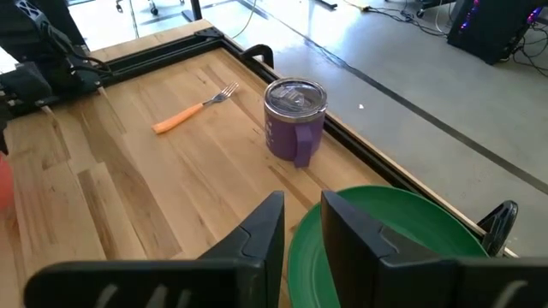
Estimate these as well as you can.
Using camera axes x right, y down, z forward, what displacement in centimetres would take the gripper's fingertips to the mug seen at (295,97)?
[1.8, -11.2, 33.7]

